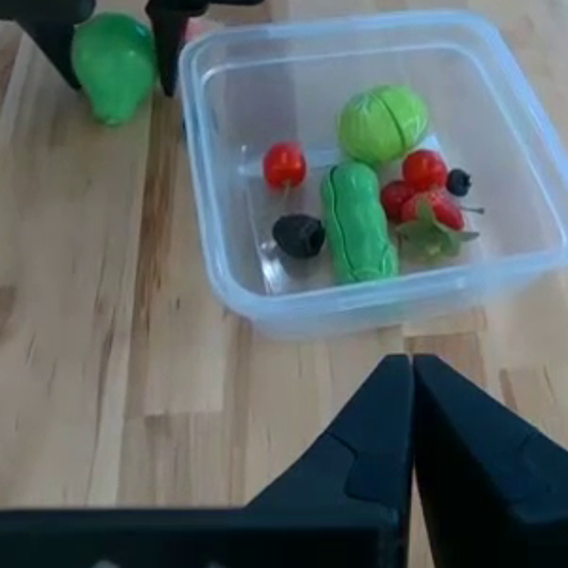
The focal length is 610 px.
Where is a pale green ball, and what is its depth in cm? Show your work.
Pixel: (382, 119)
Opposite edges: (341, 141), (425, 108)
Span in pixels = sqrt((425 - 341)^2 + (141 - 108)^2) = 90 px
Physical span ≈ 5.0 cm
Depth = focal length * physical span / span in pixels = 610 * 5.0 / 90 = 33.9 cm
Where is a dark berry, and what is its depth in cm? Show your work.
Pixel: (299, 233)
Opposite edges: (274, 235), (325, 235)
Span in pixels = 325 - 274 = 51 px
Physical span ≈ 2.7 cm
Depth = focal length * physical span / span in pixels = 610 * 2.7 / 51 = 32.3 cm
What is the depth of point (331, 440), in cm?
7.2
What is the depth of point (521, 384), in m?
0.302
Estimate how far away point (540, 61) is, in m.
0.433
